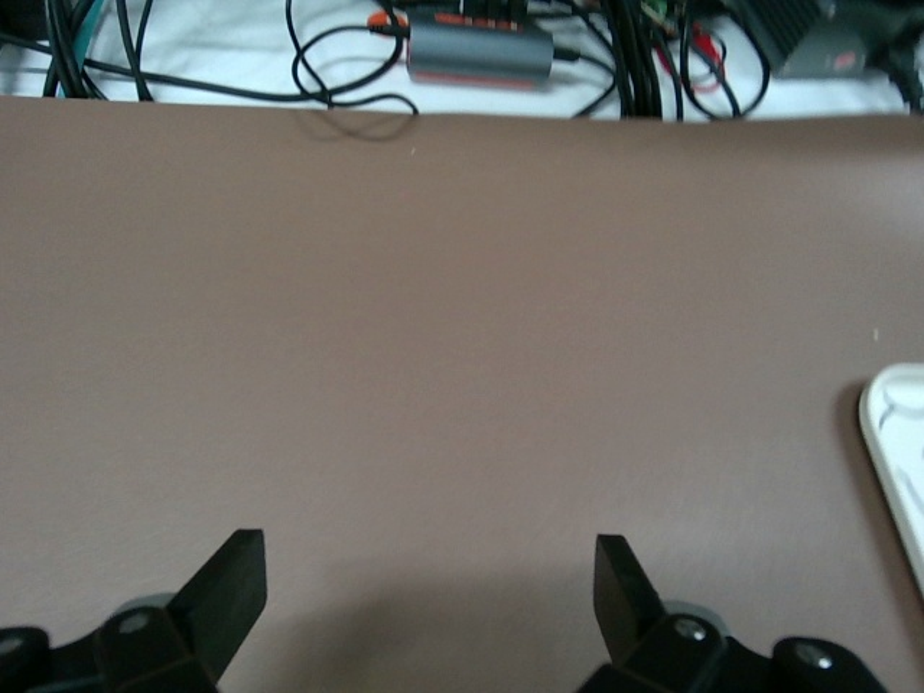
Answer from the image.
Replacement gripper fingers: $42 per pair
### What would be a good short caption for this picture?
Open gripper above a brown surface

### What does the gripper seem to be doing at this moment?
Hovering open, holding nothing

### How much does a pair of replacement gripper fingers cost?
$42

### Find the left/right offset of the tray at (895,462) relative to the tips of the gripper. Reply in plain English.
The lateral offset of the tray at (895,462) from the gripper fingertips is 0.234 m right.

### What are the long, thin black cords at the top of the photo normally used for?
Carrying power or data

